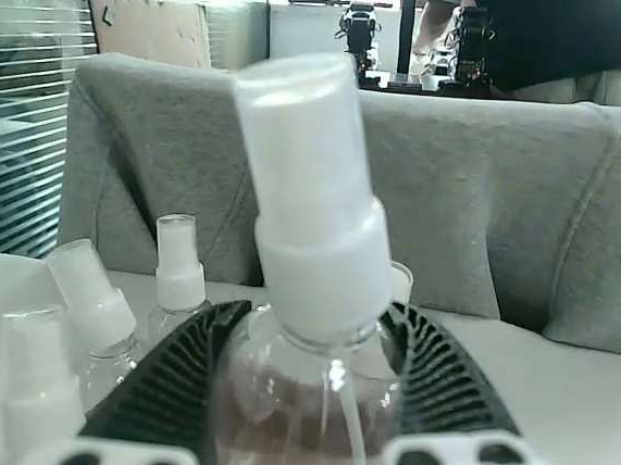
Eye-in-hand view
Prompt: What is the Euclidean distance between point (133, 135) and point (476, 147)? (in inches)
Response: ~10.0 inches

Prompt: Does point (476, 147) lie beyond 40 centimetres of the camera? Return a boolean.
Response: false

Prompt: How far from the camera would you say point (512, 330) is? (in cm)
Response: ~40.6 centimetres

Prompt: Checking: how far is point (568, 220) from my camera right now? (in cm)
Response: ~32.8 centimetres

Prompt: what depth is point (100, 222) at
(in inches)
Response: ~17.0 inches

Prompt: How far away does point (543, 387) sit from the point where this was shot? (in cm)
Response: ~35.1 centimetres

